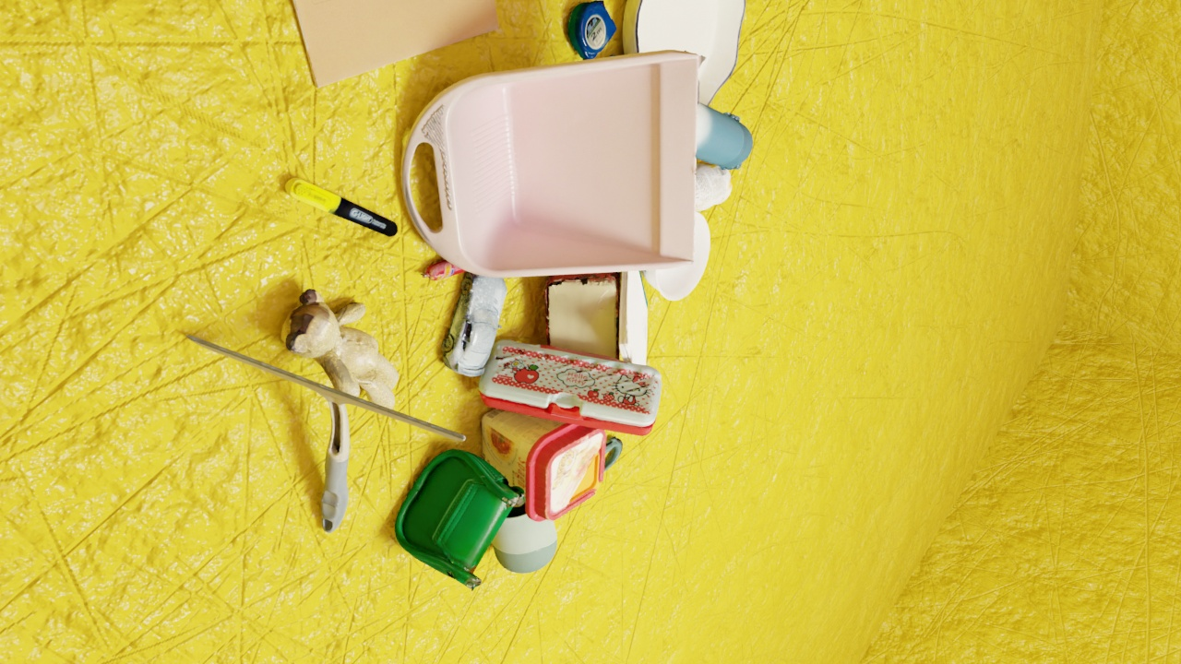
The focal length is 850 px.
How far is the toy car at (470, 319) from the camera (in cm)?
92.4
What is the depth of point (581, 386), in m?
0.92
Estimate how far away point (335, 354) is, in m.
0.77
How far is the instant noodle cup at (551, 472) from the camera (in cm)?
99.7
